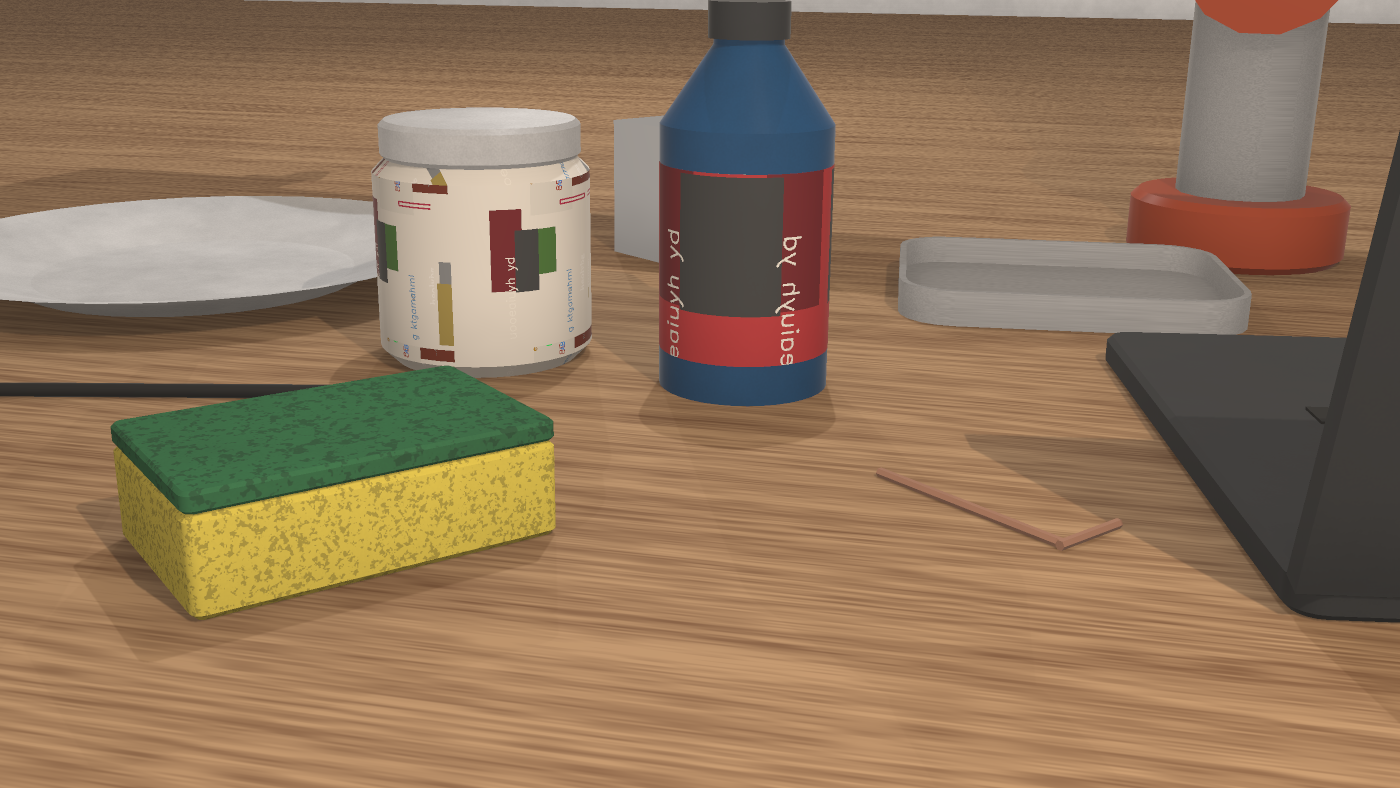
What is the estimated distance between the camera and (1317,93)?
2.505ft

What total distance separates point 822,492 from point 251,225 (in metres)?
0.478

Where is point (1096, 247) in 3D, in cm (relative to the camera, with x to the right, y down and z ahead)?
(20.6, -7.6, 75.0)

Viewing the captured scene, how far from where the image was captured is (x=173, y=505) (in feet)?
1.175

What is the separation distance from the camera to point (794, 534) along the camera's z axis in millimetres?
416

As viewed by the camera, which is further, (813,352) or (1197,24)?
(1197,24)

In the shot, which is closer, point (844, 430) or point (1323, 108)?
point (844, 430)

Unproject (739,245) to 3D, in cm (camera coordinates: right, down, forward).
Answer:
(1.4, -5.3, 51.3)

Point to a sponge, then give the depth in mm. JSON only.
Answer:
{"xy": [330, 485], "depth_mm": 369}

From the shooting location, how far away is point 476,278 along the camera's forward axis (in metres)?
0.544

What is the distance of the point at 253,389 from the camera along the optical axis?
531mm

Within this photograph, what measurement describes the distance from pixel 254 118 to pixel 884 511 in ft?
3.566

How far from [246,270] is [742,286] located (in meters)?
0.317

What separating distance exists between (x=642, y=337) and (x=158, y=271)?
0.867 feet

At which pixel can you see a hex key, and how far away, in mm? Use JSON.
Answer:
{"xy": [999, 517], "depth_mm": 423}

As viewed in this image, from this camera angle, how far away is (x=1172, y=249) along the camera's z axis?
0.743m

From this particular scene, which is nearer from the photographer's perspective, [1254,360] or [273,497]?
[273,497]

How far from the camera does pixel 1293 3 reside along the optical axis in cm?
71.7

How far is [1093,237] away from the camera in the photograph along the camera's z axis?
847 mm
